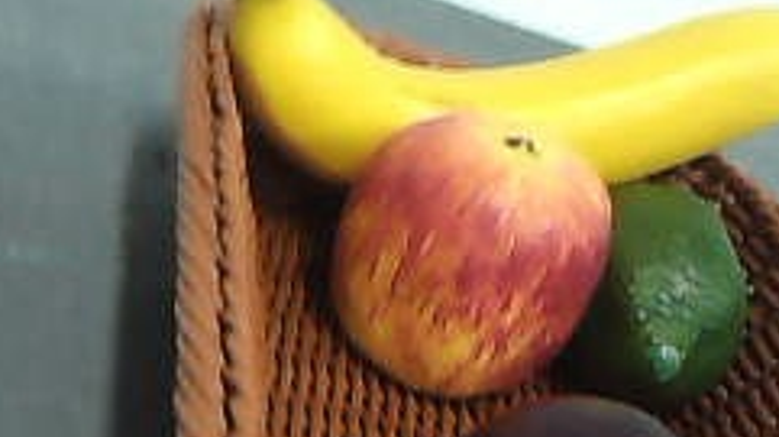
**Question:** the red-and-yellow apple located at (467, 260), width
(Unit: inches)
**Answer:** 2.6

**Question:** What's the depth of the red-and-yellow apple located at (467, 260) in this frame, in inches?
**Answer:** 14.2

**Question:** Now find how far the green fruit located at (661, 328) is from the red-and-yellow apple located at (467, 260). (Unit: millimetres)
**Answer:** 68

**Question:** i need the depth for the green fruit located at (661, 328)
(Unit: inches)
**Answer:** 15.5

